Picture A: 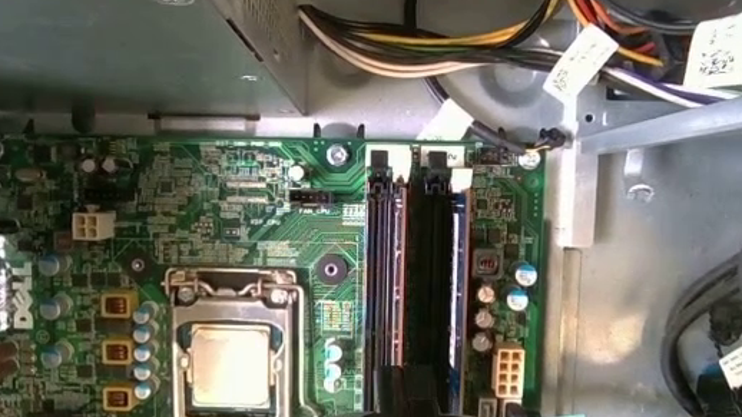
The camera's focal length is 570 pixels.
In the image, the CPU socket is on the left.
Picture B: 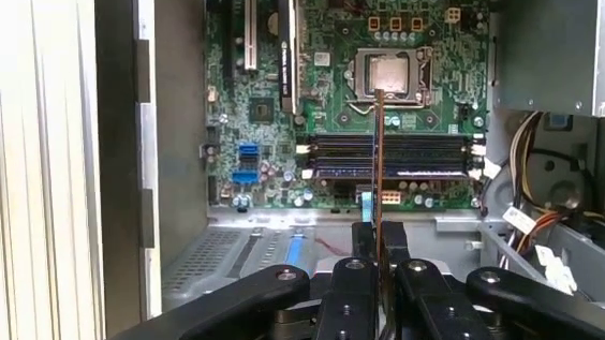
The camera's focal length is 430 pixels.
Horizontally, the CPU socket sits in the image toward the right.
